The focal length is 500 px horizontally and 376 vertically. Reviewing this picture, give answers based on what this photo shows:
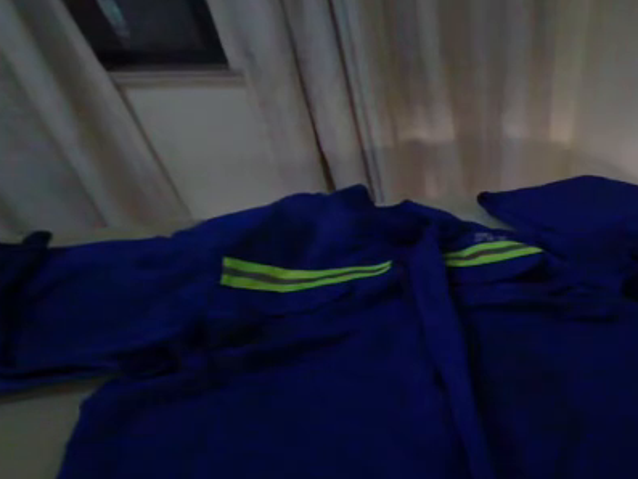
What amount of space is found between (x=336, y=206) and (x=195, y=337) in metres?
0.31

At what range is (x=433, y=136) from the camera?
1588mm

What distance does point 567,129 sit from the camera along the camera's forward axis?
164.2 centimetres

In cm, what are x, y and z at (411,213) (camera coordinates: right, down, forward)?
(13.6, -5.7, 80.1)

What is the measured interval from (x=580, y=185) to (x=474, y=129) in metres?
0.79

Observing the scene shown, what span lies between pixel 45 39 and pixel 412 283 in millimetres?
1083

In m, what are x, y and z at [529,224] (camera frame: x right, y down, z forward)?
(0.313, -0.042, 0.746)

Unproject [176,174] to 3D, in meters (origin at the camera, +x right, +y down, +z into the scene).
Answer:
(-0.343, -0.217, 1.657)

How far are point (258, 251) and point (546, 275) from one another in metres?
0.37

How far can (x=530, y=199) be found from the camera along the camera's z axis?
2.812 feet

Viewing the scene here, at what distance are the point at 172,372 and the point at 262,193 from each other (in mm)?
1168

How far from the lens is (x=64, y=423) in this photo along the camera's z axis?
519mm

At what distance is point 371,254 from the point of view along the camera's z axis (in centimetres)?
73.1

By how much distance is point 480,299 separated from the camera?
586mm

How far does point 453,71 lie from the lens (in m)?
1.51

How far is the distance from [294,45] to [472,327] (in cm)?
118.7

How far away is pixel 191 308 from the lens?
2.102 ft

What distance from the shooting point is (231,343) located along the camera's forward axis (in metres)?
0.59
